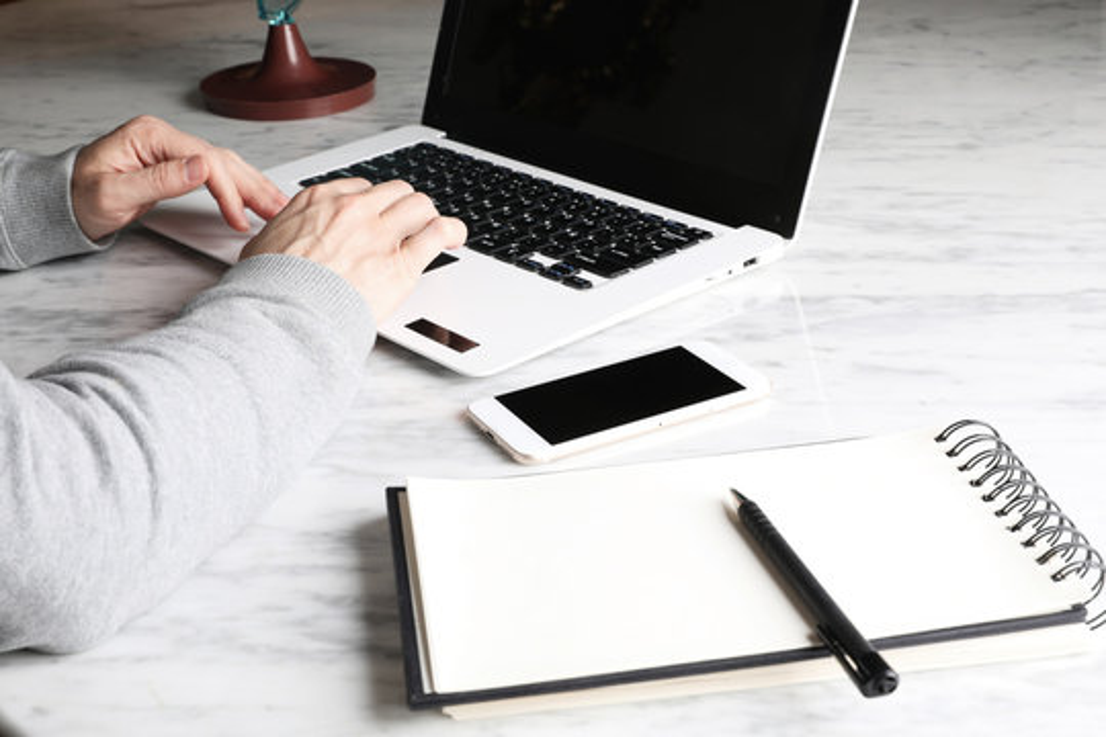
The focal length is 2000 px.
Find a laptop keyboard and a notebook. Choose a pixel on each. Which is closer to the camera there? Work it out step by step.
Laptop keyboard: at (529, 213), depth ~ 117.2 cm
Notebook: at (709, 582), depth ~ 81.4 cm
Depths: 81.4 < 117.2
Answer: notebook
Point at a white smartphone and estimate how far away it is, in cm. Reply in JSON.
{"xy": [617, 402], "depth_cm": 95.6}
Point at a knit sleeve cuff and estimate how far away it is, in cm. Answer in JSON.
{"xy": [310, 293], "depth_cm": 95.9}
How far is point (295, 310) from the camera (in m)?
0.936
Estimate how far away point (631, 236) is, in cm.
112.2
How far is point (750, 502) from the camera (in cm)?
84.3
